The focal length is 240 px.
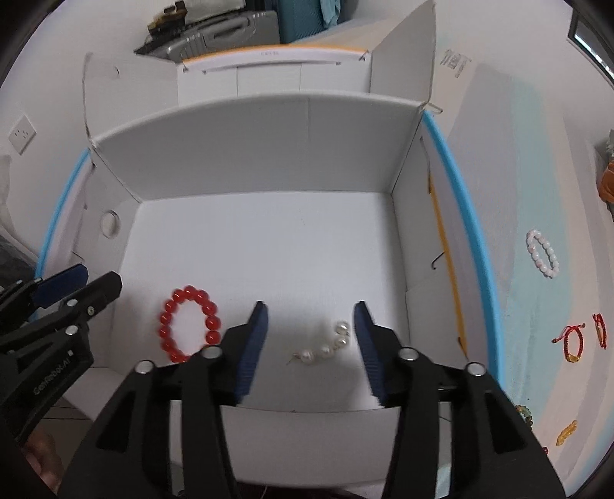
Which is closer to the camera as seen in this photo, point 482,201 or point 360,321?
point 360,321

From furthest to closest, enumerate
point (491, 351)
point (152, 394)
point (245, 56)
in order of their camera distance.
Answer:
point (245, 56)
point (491, 351)
point (152, 394)

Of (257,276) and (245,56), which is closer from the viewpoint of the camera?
(257,276)

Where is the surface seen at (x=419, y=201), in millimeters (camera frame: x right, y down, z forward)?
(87, -40, 179)

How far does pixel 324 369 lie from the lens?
18.3cm

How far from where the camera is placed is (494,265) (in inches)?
8.68

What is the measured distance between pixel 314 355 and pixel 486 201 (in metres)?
0.299

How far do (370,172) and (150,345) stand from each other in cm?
29.0

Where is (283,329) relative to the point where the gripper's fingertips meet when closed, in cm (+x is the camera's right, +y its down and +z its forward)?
(-2.7, 3.3, 6.8)

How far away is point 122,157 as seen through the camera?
0.590 feet

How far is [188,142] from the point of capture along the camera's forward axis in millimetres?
182

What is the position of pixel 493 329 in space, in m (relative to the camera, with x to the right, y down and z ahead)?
(0.088, 0.038, 0.086)

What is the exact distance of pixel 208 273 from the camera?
21.8 cm

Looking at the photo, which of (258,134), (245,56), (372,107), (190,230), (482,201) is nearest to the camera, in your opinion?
(372,107)

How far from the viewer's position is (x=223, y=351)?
2.99 inches

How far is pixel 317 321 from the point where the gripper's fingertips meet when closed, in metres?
0.075

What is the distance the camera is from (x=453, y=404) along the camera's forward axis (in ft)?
0.198

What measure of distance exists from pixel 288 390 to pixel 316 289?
9.5 cm

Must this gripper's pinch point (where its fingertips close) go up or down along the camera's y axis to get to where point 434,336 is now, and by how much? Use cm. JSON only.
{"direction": "down", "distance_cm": 2.6}

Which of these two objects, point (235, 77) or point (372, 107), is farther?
point (235, 77)

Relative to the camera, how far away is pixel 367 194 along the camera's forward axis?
0.255 meters

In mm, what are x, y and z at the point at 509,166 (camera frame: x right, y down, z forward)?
(366, -158, 309)

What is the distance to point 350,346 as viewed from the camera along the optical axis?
7.52 inches

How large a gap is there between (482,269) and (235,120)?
0.205 m

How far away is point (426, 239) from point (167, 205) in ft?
0.946

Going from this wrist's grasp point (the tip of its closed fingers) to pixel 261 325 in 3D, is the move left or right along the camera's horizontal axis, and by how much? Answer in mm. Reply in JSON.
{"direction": "left", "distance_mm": 26}

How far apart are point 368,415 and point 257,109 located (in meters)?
0.273
